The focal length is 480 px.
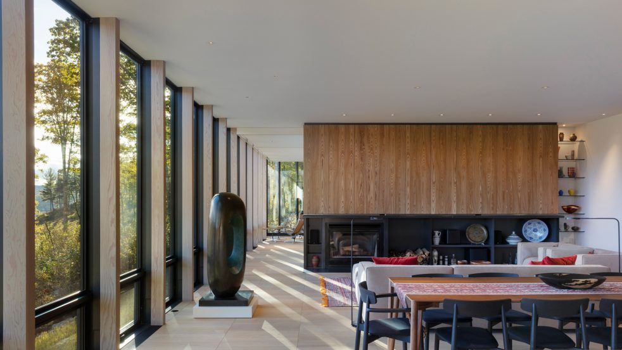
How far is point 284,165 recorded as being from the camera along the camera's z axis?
20.8 metres

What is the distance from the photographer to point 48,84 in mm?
3871

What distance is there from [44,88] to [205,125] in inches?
185

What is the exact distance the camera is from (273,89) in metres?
7.05

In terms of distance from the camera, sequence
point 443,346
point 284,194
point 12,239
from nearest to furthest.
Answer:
point 12,239 → point 443,346 → point 284,194

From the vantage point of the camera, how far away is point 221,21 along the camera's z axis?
4359mm

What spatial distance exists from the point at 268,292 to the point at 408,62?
4370mm

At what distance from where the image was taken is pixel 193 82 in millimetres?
6750

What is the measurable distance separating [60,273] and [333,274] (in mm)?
6398

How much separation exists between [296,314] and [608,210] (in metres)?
6.83

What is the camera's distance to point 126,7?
4.14 metres

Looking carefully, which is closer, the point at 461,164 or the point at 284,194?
the point at 461,164

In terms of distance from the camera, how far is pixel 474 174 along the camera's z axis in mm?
10008

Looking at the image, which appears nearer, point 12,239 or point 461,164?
point 12,239

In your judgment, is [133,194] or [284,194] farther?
[284,194]

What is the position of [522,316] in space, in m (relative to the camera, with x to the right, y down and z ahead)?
(2.02, 1.35, 4.53)

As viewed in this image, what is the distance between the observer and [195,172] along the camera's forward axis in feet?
28.7

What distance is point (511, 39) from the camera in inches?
189

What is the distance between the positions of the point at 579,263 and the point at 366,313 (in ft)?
13.0

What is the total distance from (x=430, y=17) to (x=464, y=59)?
4.70 ft

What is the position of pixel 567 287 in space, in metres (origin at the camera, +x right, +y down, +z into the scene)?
(2.27, 0.99, 4.20)

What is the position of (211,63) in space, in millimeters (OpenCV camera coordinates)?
(-1200, -1353, 5754)

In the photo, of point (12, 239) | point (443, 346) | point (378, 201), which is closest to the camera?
point (12, 239)
